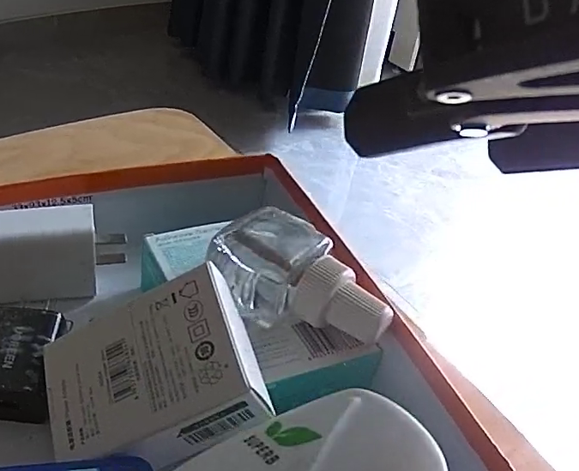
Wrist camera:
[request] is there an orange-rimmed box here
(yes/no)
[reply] Yes
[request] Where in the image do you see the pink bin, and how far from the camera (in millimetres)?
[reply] Not visible
